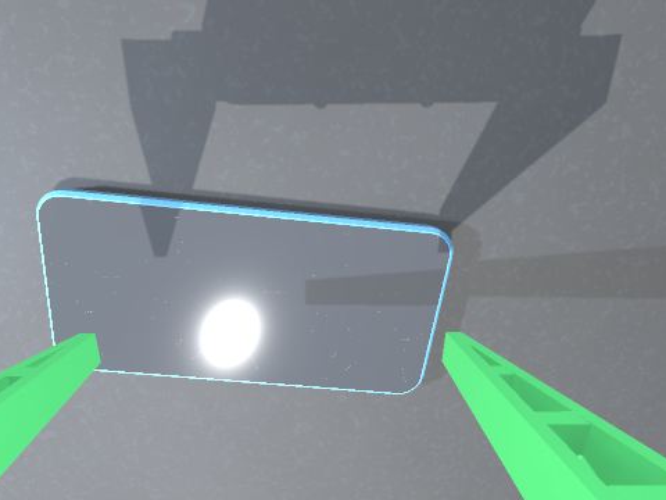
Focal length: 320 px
nearest pick (the surface at (29, 209), the surface at (640, 285))	the surface at (29, 209)
the phone near (243, 290) z distance from camera	122 millimetres
the surface at (373, 379) depth (from camera)	139 millimetres
